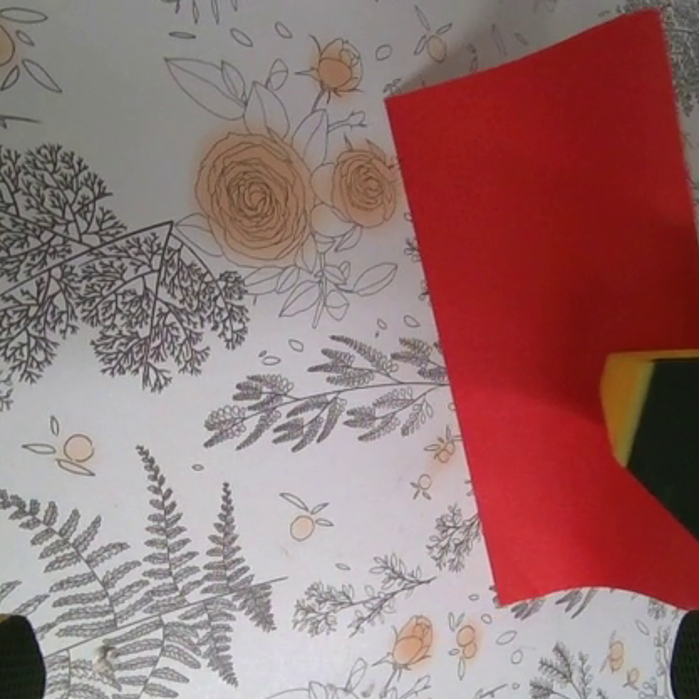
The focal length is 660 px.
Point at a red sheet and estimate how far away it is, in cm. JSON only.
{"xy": [555, 300], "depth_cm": 23.5}
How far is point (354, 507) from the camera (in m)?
0.220
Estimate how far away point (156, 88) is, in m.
0.182
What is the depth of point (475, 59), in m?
0.250
